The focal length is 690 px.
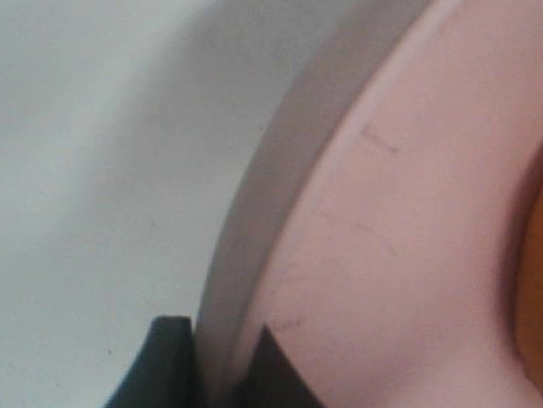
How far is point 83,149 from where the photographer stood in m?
0.20

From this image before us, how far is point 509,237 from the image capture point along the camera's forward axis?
14.0 centimetres

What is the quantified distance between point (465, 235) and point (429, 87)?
0.03 m

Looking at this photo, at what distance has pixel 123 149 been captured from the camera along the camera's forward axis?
20.5 centimetres

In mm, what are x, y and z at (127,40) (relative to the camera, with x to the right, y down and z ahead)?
(-42, -47, 195)

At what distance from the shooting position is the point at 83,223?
20.4 cm

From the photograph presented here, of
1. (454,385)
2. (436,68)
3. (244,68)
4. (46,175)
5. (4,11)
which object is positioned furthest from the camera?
(244,68)

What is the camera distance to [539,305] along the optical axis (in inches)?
5.57

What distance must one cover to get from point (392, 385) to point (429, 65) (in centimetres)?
6.0

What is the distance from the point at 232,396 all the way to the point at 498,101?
0.07 meters

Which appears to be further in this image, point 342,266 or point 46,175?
point 46,175

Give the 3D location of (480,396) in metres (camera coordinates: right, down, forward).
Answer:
(0.042, 0.039, 0.147)

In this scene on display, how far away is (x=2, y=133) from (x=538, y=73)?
13.1cm

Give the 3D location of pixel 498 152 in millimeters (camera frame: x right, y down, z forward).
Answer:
(41, -9, 129)

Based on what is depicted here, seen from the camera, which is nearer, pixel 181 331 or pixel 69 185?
pixel 181 331

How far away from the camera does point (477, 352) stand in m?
0.14

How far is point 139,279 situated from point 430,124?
13.2cm

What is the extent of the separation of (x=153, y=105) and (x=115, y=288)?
60 millimetres

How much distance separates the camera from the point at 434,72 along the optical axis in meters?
0.11

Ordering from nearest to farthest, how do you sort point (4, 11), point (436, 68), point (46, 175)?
point (436, 68) < point (4, 11) < point (46, 175)

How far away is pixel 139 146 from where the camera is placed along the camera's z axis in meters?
0.21

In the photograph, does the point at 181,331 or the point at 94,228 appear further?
the point at 94,228

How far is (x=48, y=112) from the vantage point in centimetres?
18.6
